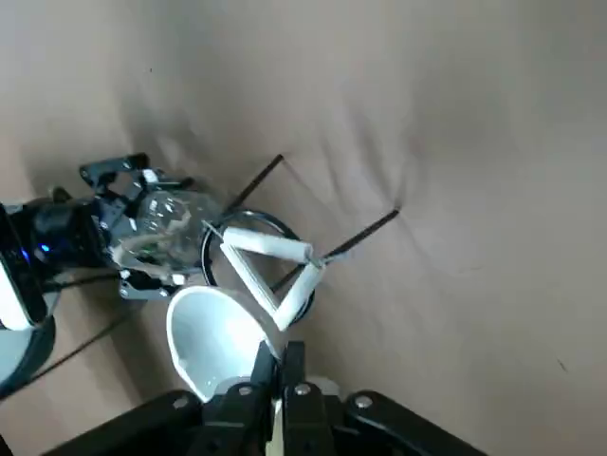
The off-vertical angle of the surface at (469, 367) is 90°.
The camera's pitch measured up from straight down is 32°.
